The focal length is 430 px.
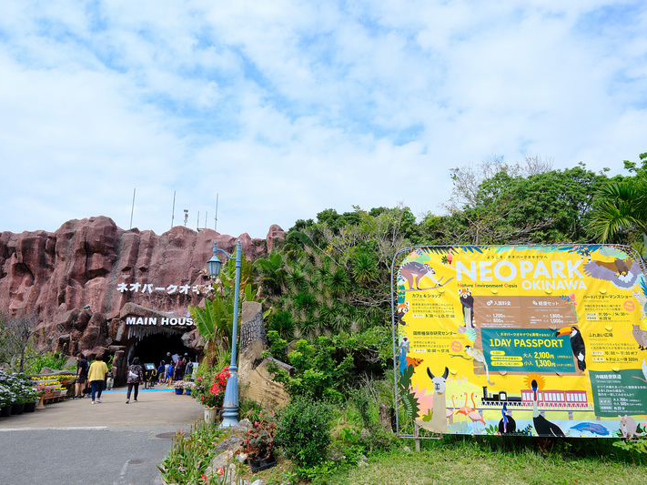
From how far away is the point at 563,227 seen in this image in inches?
658

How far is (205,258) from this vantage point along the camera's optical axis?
32.3 meters

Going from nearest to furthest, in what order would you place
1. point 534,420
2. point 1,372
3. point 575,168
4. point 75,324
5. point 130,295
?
point 534,420 < point 1,372 < point 575,168 < point 75,324 < point 130,295

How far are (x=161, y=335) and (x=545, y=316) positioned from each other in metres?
25.2

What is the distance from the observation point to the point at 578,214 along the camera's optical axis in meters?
17.1

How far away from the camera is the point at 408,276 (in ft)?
22.2

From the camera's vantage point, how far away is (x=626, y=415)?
5846mm

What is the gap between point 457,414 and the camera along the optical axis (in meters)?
6.10

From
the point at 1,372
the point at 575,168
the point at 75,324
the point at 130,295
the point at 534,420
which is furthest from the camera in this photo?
the point at 130,295

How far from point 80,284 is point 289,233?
18029mm

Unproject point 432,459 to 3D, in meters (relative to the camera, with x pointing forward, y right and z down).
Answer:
(5.80, 1.49, 2.96)

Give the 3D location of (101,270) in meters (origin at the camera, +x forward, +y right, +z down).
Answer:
(31.15, -16.09, 2.05)

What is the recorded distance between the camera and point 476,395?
6.14m

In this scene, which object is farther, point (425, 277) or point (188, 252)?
point (188, 252)

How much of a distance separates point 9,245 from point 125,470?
1332 inches

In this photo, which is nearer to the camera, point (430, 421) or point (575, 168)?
point (430, 421)

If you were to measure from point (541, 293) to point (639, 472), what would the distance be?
2.51 metres

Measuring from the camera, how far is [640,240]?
38.6ft

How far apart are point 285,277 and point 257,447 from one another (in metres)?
9.44

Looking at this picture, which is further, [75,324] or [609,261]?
[75,324]

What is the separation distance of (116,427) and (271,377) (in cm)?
380

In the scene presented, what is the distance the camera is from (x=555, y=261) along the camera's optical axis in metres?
6.54

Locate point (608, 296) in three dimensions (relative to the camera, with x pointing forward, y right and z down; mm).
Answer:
(6342, 4278, 808)
